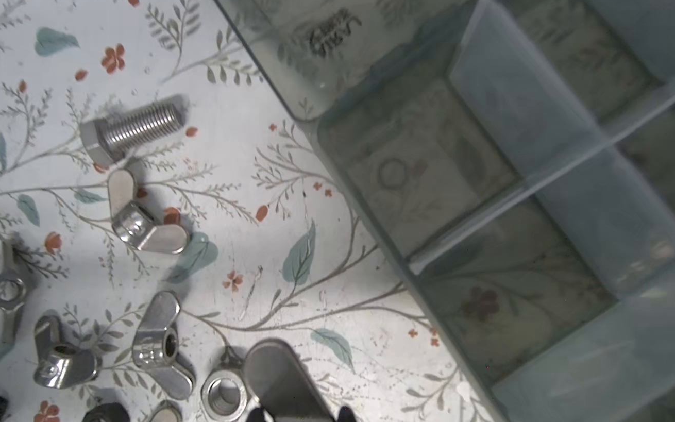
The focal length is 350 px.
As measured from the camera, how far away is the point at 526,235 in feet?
0.570

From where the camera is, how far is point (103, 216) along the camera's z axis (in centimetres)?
19.1

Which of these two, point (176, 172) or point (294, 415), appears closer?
point (294, 415)

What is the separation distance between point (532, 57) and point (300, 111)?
108 mm

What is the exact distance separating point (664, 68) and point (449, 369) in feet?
0.524

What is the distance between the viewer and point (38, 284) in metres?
0.188

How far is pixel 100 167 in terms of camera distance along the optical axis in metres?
0.195

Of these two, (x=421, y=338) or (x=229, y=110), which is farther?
(x=229, y=110)

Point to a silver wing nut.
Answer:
(275, 377)

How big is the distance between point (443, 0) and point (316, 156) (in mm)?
101

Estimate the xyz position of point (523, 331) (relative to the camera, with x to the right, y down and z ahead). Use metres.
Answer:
(0.085, 0.053, 0.169)

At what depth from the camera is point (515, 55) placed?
13.3 centimetres

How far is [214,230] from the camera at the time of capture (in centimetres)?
18.6

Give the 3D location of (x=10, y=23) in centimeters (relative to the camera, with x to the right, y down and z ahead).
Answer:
(-21.4, -11.5, 21.0)

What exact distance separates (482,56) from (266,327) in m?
0.152

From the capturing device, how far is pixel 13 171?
0.197 meters

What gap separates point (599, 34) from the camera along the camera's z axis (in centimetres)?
18.5

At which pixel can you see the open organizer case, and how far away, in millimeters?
(420,216), 179 millimeters

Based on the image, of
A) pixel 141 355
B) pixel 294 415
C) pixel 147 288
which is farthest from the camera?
pixel 147 288
